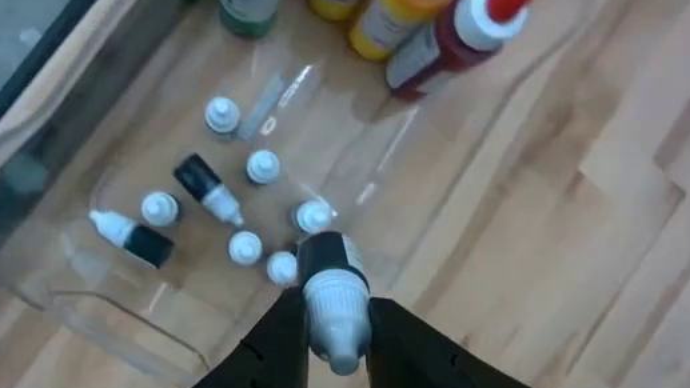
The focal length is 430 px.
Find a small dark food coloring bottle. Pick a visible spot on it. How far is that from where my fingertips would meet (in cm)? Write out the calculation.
Where the fingertips would meet: pixel (342, 311), depth ≈ 11.0 cm
Small dark food coloring bottle: pixel (128, 234), depth ≈ 24.1 cm
Forward = object depth − fingertip depth = 24.1 − 11.0 = 13.1 cm
Right of the fingertips ≈ -10.7 cm
Down from the fingertips ≈ -2.0 cm
Total distance = √(forward² + right² + down²) = √(13.1² + (-10.7)² + (-2.0)²) = 17.0 cm
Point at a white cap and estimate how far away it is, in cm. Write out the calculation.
Pixel: (243, 244)
Opposite edges: (228, 248), (262, 248)
Apparent span = 262 − 228 = 34 px
Actual span ≈ 1.8 cm
Depth = focal length × actual span ÷ apparent span = 430 × 1.8 ÷ 34 = 22.8 cm
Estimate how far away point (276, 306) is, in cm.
9.4
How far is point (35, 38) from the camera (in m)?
0.247
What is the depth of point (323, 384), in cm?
28.6
